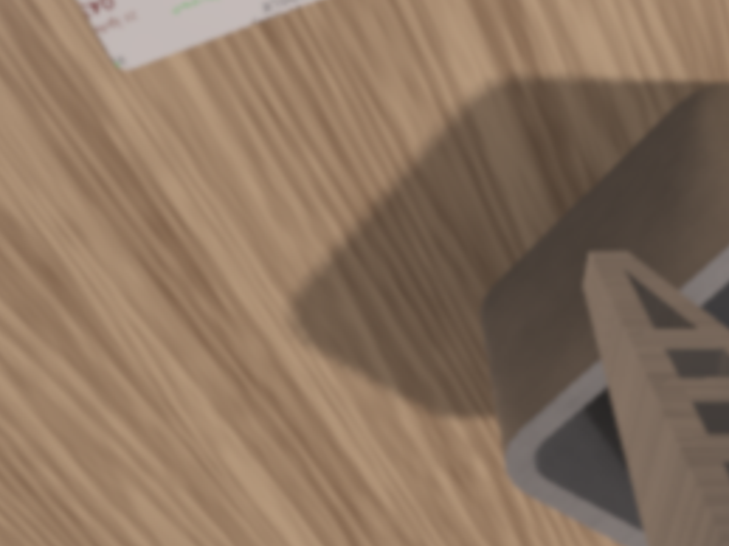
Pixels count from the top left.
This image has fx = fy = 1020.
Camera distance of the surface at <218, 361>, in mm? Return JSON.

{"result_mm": 316}

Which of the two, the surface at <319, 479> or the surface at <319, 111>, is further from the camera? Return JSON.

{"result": "surface at <319, 479>"}

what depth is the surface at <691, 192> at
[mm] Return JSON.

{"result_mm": 241}

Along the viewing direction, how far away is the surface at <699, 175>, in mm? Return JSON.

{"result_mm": 241}

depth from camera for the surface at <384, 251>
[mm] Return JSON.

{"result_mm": 291}

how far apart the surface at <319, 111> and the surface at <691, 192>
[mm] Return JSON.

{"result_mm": 95}

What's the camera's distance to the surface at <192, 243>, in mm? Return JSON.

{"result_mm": 289}

